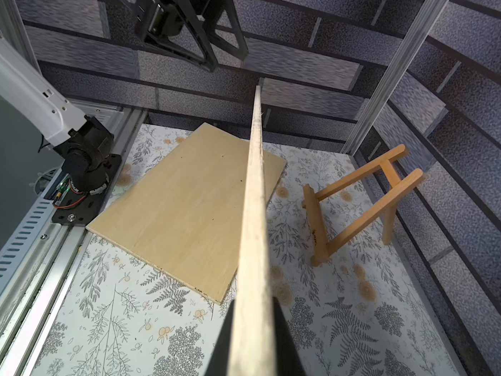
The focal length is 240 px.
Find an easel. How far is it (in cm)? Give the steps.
Pixel: (402, 186)
Edges: (311, 230), (418, 184)
Size in the image = √((418 - 311)² + (230 - 184)²) = 116 px
Physical size ≈ 22.0 cm
Distance from the camera = focal length · physical size / size in the image = 240 · 22.0 / 116 = 45.5 cm
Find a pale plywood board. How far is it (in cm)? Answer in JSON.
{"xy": [173, 221], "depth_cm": 51.7}
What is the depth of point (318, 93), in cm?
77.2
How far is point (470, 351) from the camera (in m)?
0.478
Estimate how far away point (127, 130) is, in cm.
69.3
